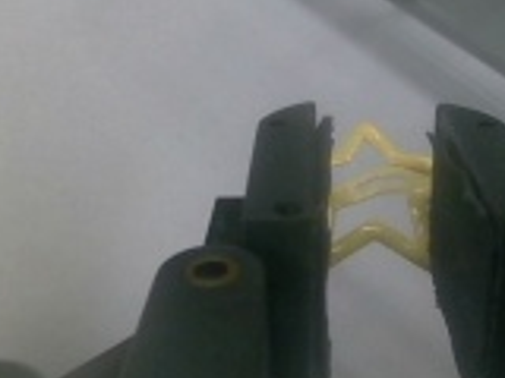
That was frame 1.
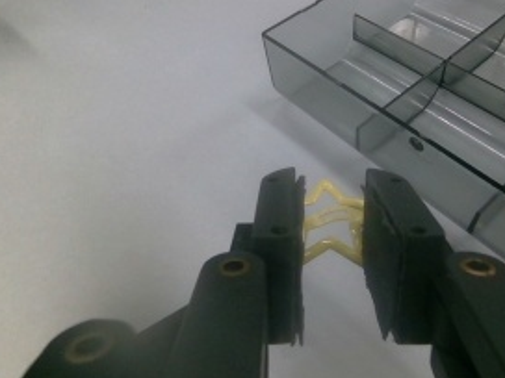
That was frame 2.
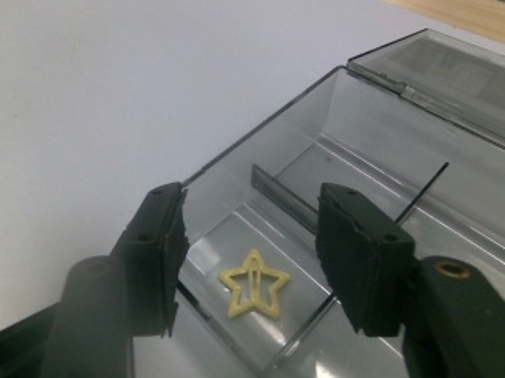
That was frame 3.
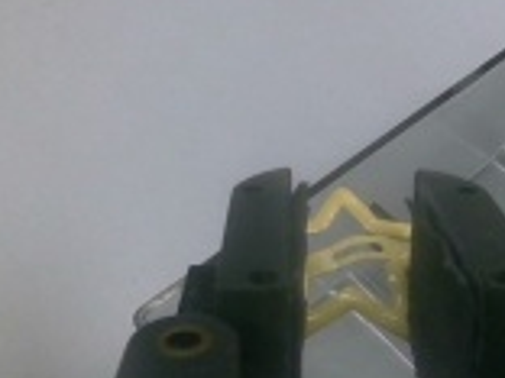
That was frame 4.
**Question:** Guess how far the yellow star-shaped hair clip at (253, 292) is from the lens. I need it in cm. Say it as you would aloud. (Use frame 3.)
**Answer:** fourteen centimetres

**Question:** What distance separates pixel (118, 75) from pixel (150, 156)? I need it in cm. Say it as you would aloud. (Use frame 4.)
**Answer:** four centimetres

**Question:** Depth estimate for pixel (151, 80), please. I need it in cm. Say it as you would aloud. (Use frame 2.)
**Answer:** twenty-five centimetres

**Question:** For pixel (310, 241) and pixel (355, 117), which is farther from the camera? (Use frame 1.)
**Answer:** pixel (355, 117)

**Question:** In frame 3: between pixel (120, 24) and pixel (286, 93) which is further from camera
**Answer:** pixel (120, 24)

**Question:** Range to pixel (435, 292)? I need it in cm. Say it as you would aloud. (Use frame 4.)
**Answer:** nine centimetres

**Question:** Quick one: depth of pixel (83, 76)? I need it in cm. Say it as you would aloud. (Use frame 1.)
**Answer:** twenty centimetres

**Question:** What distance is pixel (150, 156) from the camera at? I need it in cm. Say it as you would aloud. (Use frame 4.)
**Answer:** twenty-one centimetres

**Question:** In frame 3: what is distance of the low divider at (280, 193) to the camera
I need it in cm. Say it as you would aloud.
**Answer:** fifteen centimetres

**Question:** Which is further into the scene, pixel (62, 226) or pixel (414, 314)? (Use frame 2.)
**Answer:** pixel (62, 226)

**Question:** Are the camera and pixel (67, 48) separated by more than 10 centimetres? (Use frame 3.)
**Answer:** yes

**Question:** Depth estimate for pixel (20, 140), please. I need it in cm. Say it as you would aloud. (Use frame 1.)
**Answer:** nineteen centimetres

